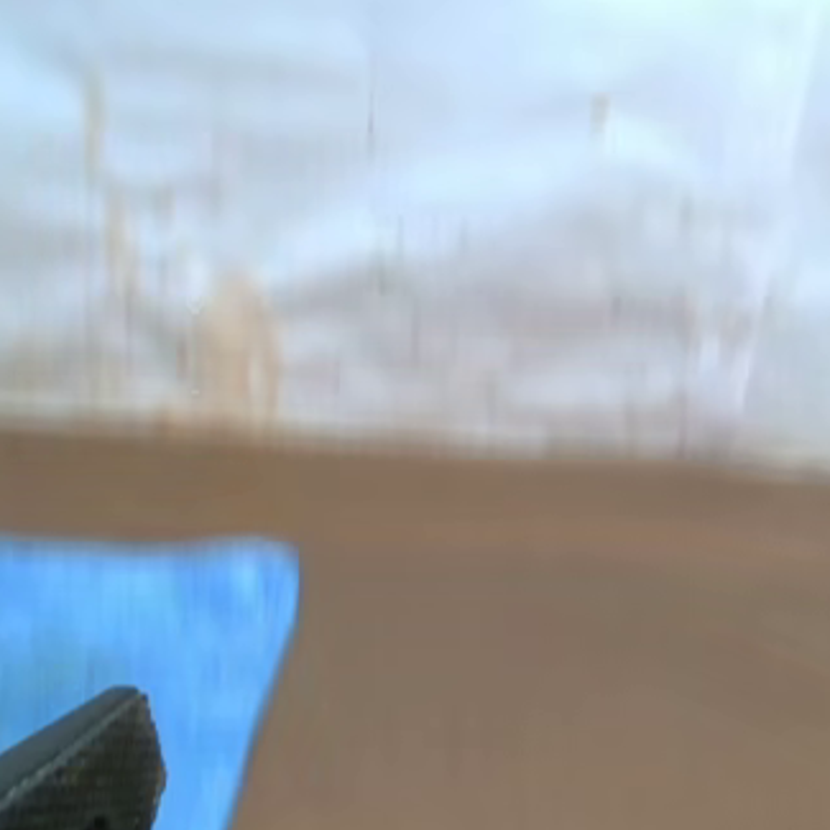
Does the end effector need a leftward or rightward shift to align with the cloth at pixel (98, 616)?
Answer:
Left.
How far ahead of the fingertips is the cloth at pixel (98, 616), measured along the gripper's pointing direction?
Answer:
24.0 centimeters.
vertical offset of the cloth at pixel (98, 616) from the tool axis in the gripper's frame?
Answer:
Down 19.0 centimeters.
